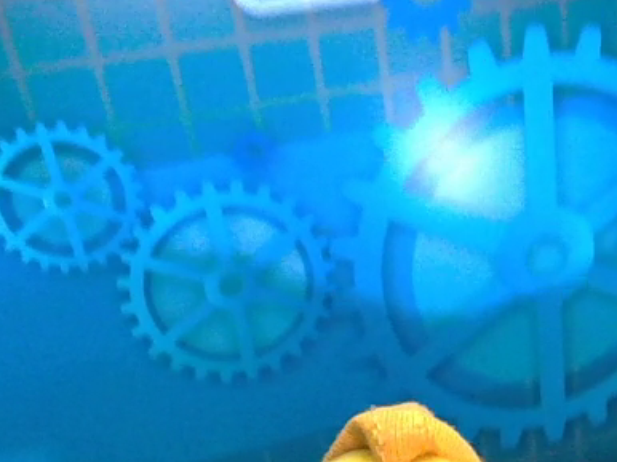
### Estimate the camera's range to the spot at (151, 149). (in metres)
0.351 metres

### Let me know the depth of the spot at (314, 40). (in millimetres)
347 millimetres

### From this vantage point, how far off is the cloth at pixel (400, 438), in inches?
3.4 inches

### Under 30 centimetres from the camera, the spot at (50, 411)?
no

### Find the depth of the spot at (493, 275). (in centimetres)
39.7 centimetres

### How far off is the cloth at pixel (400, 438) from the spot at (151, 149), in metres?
0.291 metres

